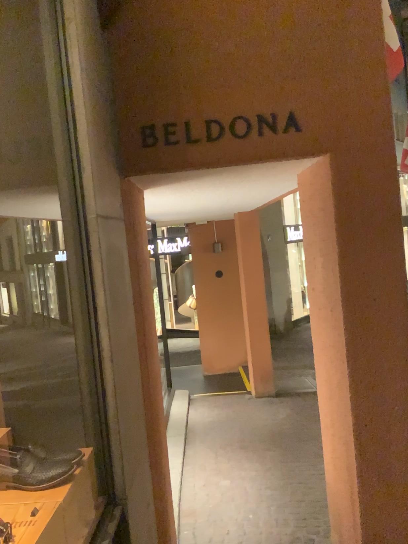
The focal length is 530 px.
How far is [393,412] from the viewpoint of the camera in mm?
2399

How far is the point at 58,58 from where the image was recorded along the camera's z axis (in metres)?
1.76

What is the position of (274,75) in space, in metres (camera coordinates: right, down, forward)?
(0.31, -0.86, 2.30)

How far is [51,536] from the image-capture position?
1428 mm

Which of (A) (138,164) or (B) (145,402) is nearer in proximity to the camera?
(A) (138,164)

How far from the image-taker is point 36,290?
1813 mm

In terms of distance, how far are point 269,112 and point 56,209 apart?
106cm

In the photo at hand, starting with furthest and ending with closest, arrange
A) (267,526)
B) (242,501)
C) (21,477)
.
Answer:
(242,501) > (267,526) > (21,477)

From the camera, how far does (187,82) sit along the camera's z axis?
7.52ft

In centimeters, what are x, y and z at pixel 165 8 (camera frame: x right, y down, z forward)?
(-17, -115, 227)

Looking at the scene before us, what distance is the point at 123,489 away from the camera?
74.4 inches

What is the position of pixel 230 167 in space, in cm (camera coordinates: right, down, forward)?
(12, -48, 238)

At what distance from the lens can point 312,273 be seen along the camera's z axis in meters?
2.83

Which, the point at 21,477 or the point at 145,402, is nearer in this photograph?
the point at 21,477

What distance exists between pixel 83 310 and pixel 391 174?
1.45 metres

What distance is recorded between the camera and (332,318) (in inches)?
95.7

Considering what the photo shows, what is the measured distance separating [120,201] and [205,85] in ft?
2.08

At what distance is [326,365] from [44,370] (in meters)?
1.34

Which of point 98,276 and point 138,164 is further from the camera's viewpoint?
point 138,164

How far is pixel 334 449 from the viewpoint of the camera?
8.21ft

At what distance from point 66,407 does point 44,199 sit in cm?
73

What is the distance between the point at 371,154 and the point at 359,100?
9.6 inches

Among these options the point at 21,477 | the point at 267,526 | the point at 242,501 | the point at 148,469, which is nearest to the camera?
the point at 21,477
